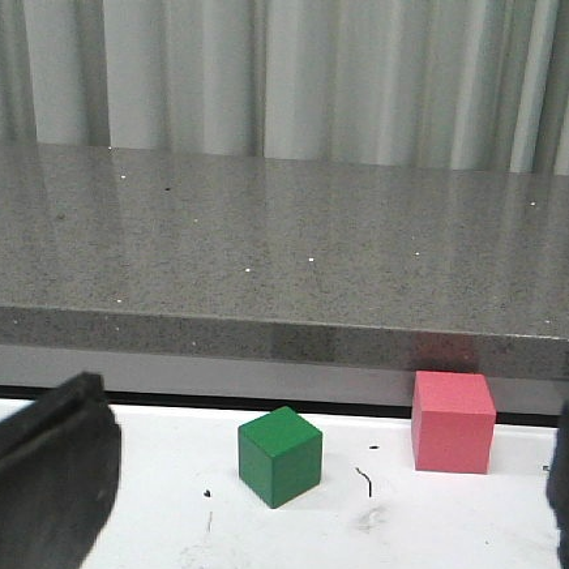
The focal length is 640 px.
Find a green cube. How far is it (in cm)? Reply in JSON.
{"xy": [279, 454], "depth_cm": 46.9}
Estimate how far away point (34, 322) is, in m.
0.57
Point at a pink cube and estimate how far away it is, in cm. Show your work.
Position in the image: (453, 420)
Edges: (450, 473), (456, 372)
Apparent span = √((456 − 450)² + (473 − 372)²) = 101 px
Actual span ≈ 8.4 cm
Depth = focal length × actual span / apparent span = 640 × 8.4 / 101 = 53.2 cm
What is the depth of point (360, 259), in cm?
71.0
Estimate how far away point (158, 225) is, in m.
0.78
